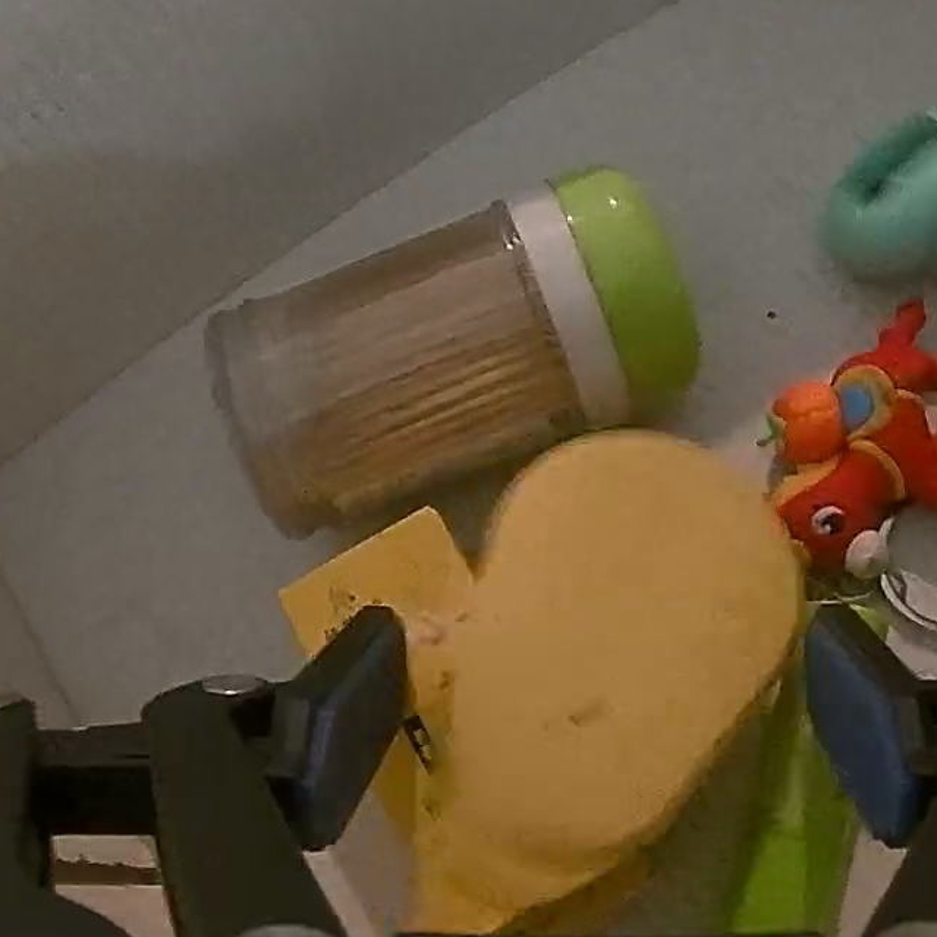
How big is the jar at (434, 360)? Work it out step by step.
Physical size ≈ 7.9 cm
Edges: (234, 435), (678, 270)
Size in pixels = √((678 − 234)² + (435 − 270)²) = 474 px
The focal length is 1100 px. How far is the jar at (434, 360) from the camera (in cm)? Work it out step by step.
Distance = focal length × physical size ÷ size in pixels = 1100 × 7.9 ÷ 474 = 18.3 cm
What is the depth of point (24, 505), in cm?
21.5
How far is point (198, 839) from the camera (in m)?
0.072
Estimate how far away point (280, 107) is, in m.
0.205
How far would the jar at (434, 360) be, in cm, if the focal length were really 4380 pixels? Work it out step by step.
Distance = focal length × physical size ÷ size in pixels = 4380 × 7.9 ÷ 474 = 73.0 cm
